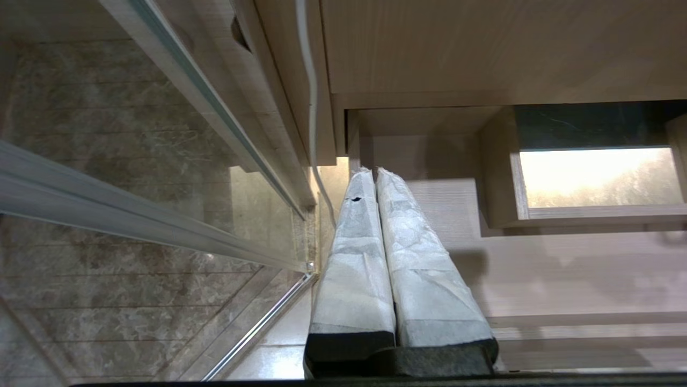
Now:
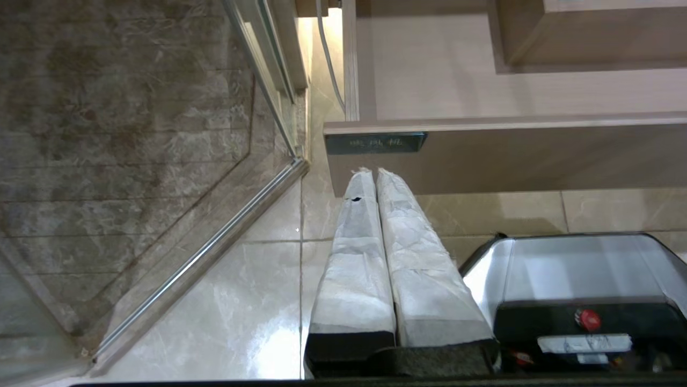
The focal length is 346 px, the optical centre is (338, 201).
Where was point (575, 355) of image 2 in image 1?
out of view
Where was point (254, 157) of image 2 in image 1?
[270, 267]
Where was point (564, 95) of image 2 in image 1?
[538, 256]
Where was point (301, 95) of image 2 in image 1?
[311, 212]
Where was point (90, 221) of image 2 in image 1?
[127, 327]
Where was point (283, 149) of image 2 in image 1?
[295, 263]
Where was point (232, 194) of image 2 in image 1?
[251, 304]
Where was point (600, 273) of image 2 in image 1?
out of view
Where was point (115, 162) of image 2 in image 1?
[147, 271]
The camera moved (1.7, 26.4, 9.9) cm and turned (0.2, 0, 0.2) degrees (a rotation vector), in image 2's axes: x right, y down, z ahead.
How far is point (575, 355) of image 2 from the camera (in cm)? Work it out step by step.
In image 1: out of view, so can't triangulate
Depth ≈ 43.8 cm
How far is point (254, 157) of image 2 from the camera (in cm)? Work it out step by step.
In image 1: (270, 267)
Lens distortion: small
Corrected for the turn = (270, 267) rotated by (-0.2, 0, -0.2) degrees = (270, 268)
Disparity in y = 268 - 157 = 111 px
Pixels from centre = 268 - 201 = 67 px
Depth = (focal length × move down - pixels from centre × move ahead) / disparity = (346 × 26.4 - 67 × 9.9) / 111 = (9134.4 - 663.3) / 111 = 8471.1 / 111 = 76.3 cm
